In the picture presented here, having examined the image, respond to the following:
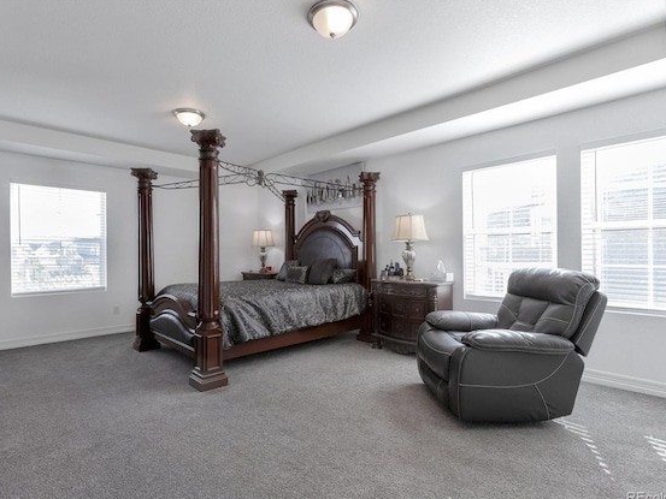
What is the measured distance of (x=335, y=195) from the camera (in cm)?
571

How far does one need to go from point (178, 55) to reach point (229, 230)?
419 cm

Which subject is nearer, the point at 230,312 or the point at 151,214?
the point at 230,312

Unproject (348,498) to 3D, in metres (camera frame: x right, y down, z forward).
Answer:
(0.07, 1.20, 1.77)

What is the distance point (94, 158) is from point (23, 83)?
170 centimetres

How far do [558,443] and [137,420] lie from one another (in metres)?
2.78

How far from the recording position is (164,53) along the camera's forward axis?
268 cm

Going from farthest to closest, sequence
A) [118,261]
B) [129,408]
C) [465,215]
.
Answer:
[118,261] → [465,215] → [129,408]

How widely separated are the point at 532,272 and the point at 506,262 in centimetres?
109

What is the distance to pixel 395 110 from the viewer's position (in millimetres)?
3913

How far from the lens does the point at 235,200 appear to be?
678 cm

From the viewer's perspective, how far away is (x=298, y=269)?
5.22 m

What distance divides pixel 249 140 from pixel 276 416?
356 centimetres

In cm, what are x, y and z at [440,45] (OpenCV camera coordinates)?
(76, -147, 267)

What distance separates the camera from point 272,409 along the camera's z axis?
2751mm

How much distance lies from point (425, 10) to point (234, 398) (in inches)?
122

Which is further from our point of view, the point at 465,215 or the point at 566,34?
the point at 465,215

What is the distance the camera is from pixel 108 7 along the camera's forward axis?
217 cm

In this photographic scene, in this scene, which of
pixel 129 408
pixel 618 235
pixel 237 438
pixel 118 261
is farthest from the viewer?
pixel 118 261

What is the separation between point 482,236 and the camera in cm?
424

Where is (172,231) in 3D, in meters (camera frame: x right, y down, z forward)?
(-2.64, -0.30, 5.92)

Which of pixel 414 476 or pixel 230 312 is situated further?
pixel 230 312

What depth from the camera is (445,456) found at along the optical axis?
2128 mm
